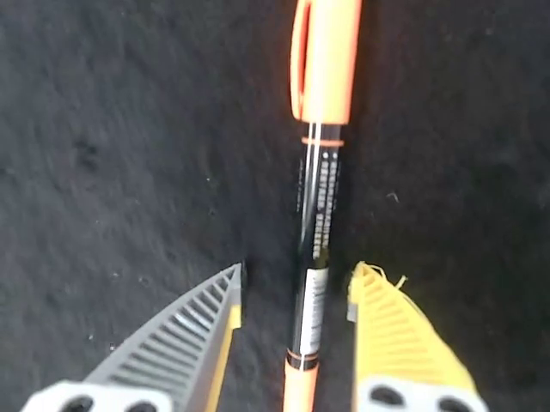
Input: what depth is the surface at (136, 273) at
Output: 0.148 m
Input: So how far away from us is the surface at (524, 15) in this picture?
Output: 0.122 m
Input: Estimate the distance that separates the orange-capped black pen near (322, 61) and the surface at (136, 273).
Output: 0.101 m
Input: Which has more distance from the camera: the surface at (468, 186) or the surface at (353, 17)?
Output: The surface at (468, 186)
